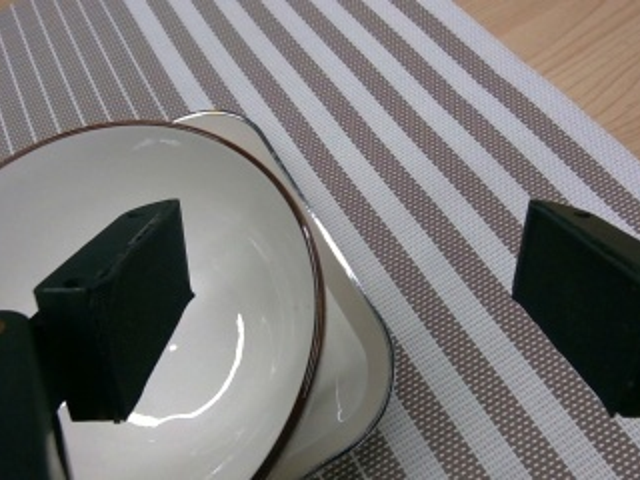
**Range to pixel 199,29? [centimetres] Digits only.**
24.5

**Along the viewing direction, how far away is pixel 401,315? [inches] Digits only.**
6.4

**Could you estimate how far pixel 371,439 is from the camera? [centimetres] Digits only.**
14.7

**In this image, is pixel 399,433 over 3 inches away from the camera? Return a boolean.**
True

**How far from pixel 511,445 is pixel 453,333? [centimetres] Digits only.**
4.0

